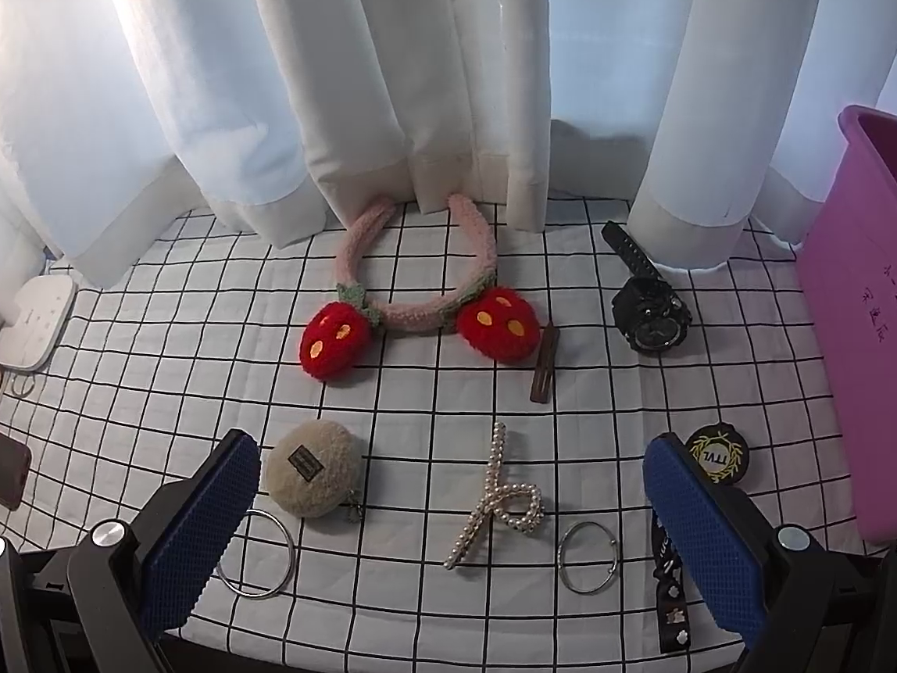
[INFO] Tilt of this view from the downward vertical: 30°
